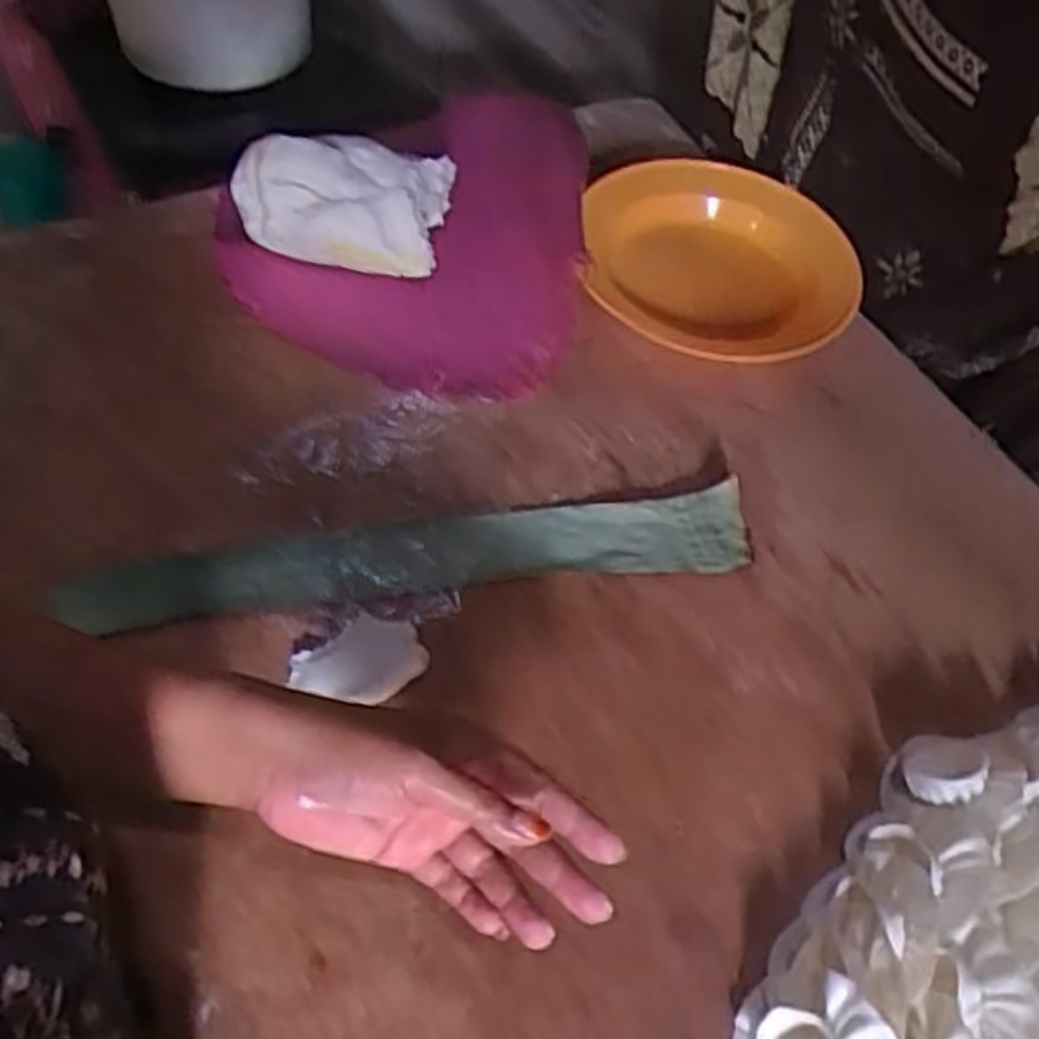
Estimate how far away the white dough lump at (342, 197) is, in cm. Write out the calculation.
Edge pixels: (230, 179), (444, 220)
Real size ≈ 15.6 cm
Apparent size = √((444 - 230)² + (220 - 179)²) = 218 px
Focal length ≈ 1030 px
Depth = focal length × real size / apparent size = 1030 × 15.6 / 218 = 73.7 cm
